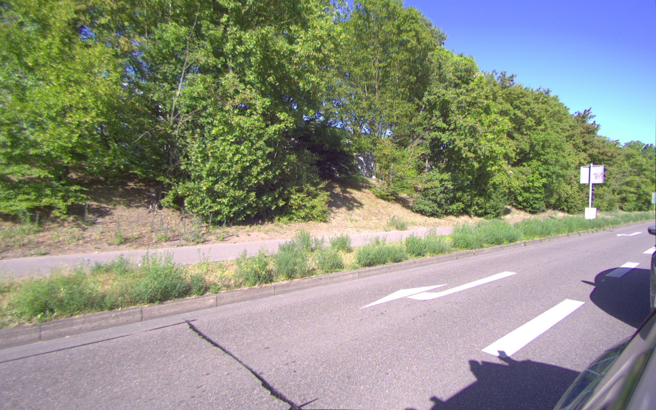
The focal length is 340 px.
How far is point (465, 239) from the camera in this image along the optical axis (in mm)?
10085

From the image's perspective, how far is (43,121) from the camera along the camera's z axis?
25.8 feet

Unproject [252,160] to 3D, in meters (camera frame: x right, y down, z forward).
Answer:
(-2.16, -1.19, 10.36)

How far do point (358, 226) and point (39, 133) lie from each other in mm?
10175

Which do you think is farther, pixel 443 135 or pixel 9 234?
pixel 443 135

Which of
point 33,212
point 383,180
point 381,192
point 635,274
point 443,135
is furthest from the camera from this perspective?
point 383,180

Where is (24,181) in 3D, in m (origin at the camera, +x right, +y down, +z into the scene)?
(-7.51, -0.48, 8.51)

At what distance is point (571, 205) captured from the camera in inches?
1360

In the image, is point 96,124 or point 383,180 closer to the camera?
point 96,124

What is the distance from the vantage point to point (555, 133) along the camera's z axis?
25650 mm

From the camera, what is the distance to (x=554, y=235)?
15.0m

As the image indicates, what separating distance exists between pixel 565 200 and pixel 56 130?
40.2 m

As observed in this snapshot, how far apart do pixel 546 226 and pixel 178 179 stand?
48.7 ft

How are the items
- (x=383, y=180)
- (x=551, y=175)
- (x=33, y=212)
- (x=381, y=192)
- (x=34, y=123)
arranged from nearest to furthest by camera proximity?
(x=33, y=212)
(x=34, y=123)
(x=381, y=192)
(x=383, y=180)
(x=551, y=175)

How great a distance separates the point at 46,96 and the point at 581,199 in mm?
41965

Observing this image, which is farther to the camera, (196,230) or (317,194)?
(317,194)

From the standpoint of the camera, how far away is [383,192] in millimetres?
18032

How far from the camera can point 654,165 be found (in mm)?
55671

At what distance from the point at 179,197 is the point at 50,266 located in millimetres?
5587

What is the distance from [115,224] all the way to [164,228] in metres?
1.42

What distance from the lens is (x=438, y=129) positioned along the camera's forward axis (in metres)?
17.4

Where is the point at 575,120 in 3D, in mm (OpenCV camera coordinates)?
(26509, -8178, 35745)

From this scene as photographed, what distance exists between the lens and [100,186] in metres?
10.5
